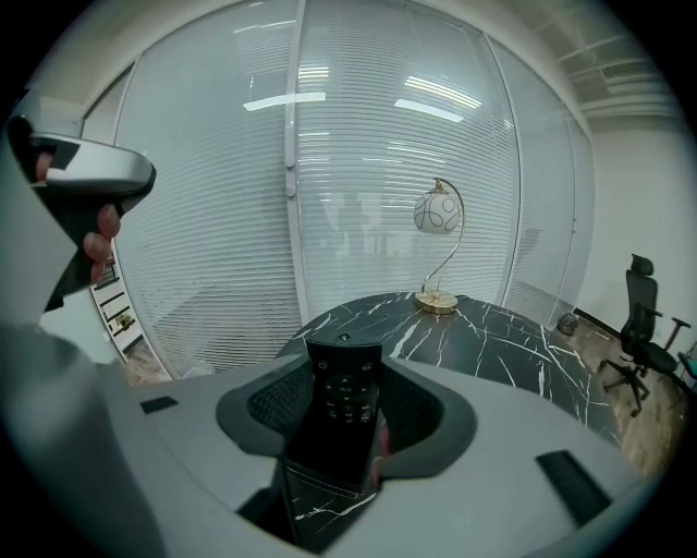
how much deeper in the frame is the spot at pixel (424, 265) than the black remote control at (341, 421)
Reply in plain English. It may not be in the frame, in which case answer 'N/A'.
530 millimeters farther.
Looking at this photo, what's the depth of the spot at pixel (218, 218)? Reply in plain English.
It's roughly 490 millimeters from the lens.
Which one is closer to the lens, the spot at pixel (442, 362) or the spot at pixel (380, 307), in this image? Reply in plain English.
I'd say the spot at pixel (442, 362).
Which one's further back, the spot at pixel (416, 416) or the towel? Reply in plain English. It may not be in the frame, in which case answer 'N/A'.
N/A
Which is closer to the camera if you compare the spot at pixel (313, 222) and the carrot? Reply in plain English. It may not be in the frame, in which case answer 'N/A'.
N/A
